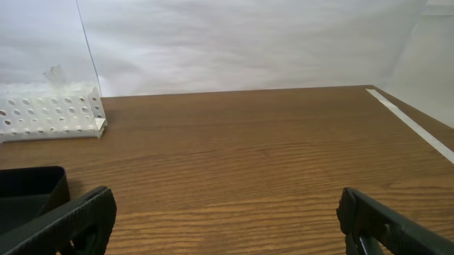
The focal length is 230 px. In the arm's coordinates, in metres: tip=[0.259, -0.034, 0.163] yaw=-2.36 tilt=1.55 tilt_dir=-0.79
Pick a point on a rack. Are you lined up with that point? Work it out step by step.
Rack: at (49, 112)
Going straight down, the gripper lands: below the image
Gap right in the image: about -0.321 m
Gap up in the image: about 0.293 m
Image right, in the arm's axes = (cos(yaw), sin(yaw)) = (cos(-2.36), sin(-2.36)) = (-0.710, -0.704)
Image up, in the arm's axes = (-sin(yaw), cos(yaw)) = (0.704, -0.710)
Move = gap right * image right + gap up * image up = -0.321 * (-0.710, -0.704) + 0.293 * (0.704, -0.710) = (0.434, 0.018) m
Goal = tip + move = (0.259, -0.034) + (0.434, 0.018) = (0.693, -0.016) m
Length of the move = sqrt(0.434^2 + 0.018^2) = 0.434 m
Lined up (within 0.02 m)? 0.434 >= 0.02, so no
